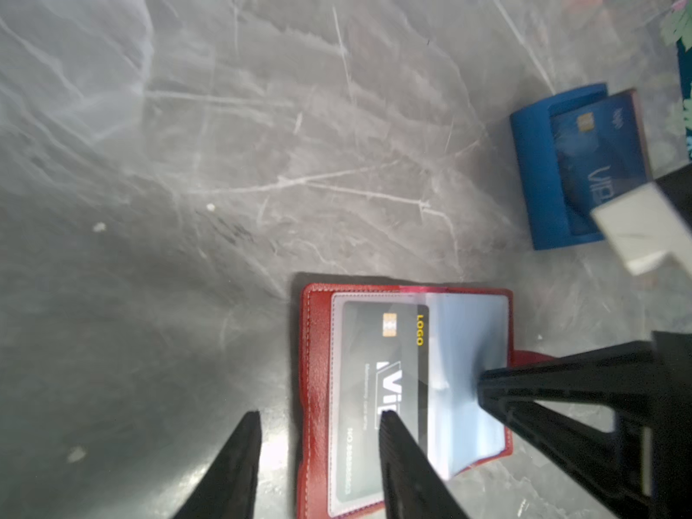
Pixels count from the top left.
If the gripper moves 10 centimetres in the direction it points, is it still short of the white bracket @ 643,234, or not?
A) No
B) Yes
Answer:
A) No
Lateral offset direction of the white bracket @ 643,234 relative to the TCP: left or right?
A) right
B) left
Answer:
A) right
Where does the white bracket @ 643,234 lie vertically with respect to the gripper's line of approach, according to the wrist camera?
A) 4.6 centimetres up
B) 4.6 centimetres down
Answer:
A) 4.6 centimetres up
